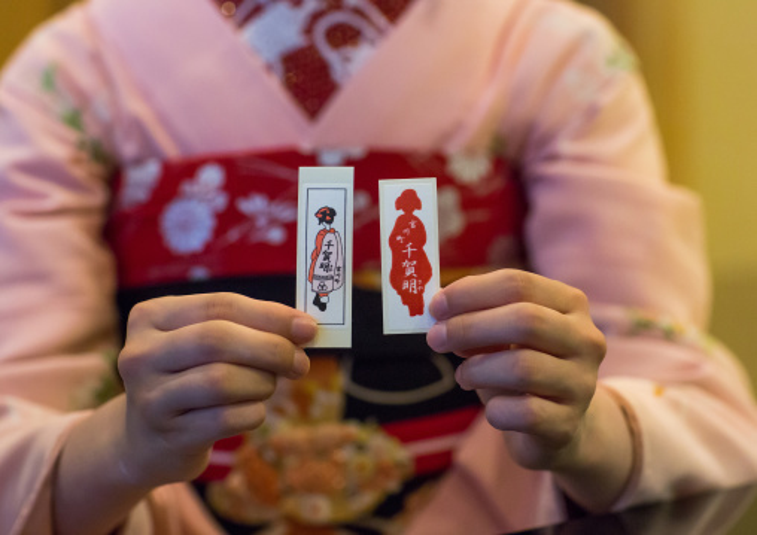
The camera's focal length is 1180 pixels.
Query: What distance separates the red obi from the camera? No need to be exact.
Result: 70 centimeters
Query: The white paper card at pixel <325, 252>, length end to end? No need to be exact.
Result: 8 centimeters
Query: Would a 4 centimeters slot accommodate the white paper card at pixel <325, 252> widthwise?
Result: yes
